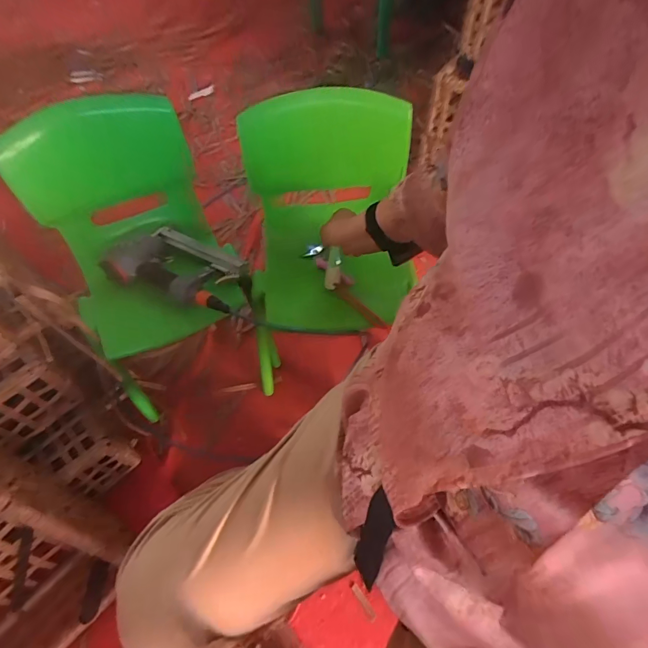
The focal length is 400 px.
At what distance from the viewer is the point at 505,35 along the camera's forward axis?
0.622ft

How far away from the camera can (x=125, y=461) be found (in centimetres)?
81.3

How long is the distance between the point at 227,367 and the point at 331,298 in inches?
14.52

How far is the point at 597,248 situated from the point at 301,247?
74.2 cm

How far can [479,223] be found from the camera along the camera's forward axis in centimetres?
20.3

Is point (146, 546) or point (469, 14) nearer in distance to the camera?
point (146, 546)

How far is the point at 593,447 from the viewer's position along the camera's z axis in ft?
0.527

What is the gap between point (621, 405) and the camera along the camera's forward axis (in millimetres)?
155

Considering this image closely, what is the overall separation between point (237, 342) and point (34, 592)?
0.626m

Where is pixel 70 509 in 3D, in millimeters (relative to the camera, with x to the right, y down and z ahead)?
(-433, 315, 683)

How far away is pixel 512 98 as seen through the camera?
195 millimetres

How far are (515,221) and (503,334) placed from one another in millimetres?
54

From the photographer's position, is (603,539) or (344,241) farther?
(344,241)

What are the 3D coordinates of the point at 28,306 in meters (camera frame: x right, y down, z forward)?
(-0.469, -0.028, 0.635)

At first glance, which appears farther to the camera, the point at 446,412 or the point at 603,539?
the point at 446,412

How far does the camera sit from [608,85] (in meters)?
0.152

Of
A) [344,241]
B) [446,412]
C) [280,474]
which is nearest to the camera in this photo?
[446,412]

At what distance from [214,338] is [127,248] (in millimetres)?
323

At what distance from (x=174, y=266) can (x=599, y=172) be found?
2.453 feet

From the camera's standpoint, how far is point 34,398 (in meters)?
0.666

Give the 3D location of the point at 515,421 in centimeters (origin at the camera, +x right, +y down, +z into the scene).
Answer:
(9.3, 4.8, 19.5)

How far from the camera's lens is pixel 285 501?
0.383 meters

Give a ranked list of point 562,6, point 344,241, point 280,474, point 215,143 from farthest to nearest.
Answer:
1. point 215,143
2. point 344,241
3. point 280,474
4. point 562,6
